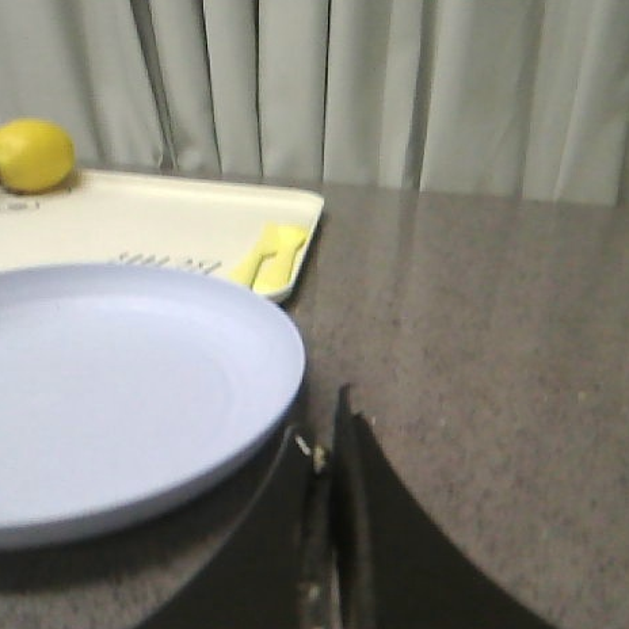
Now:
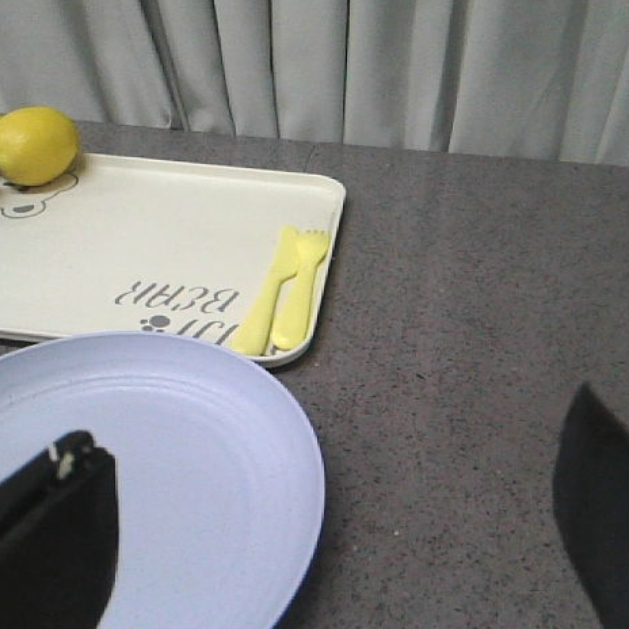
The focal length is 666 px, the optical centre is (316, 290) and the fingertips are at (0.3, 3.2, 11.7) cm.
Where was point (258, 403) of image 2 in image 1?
[241, 316]
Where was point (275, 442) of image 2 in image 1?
[260, 336]
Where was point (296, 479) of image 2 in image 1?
[278, 356]
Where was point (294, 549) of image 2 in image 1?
[275, 400]
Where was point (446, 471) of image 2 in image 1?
[421, 382]
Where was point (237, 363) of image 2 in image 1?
[224, 288]
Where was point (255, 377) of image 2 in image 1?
[240, 297]
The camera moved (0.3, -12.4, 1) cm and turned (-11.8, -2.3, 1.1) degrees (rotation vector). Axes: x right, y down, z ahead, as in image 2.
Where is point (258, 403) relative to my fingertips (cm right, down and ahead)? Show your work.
Same point in image 1: (241, 316)
Lens distortion: small
Without the rotation = (241, 316) rotated by (11.8, 2.3, -1.1) degrees = (266, 179)
Shift in y = 179 - 403 = -224 px
Pixels from centre = 179 - 290 = -111 px
Depth = (focal length * move down - pixels from centre * move ahead) / shift = (666 * (-12.4) - (-111) * 1) / (-224) = (-8258.4 - (-111)) / (-224) = -8147.4 / (-224) = 36.4 cm
Right of the camera = (x - centre x) * depth / focal length = (258 - 316) * 36.4 / 666 = -3.2 cm
Down from the camera = (y - centre y) * depth / focal length = (403 - 290) * 36.4 / 666 = 6.2 cm
From the fingertips = (right, down, depth) - fingertips = (-3.2, 6.2, 36.4) - (0.3, 3.2, 11.7) = (-3.5, 3.0, 24.7) cm
Between the fingers? no
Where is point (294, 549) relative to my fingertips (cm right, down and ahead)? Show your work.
Same point in image 1: (275, 400)
Lens distortion: small
Without the rotation = (275, 400) rotated by (11.8, 2.3, -1.1) degrees = (303, 262)
Shift in y = 262 - 549 = -287 px
Pixels from centre = 262 - 290 = -28 px
Depth = (focal length * move down - pixels from centre * move ahead) / shift = (666 * (-12.4) - (-28) * 1) / (-287) = (-8258.4 - (-28)) / (-287) = -8230.4 / (-287) = 28.7 cm
Right of the camera = (x - centre x) * depth / focal length = (294 - 316) * 28.7 / 666 = -0.9 cm
Down from the camera = (y - centre y) * depth / focal length = (549 - 290) * 28.7 / 666 = 11.2 cm
From the fingertips = (right, down, depth) - fingertips = (-0.9, 11.2, 28.7) - (0.3, 3.2, 11.7) = (-1.2, 8.0, 17.0) cm
Between the fingers? no
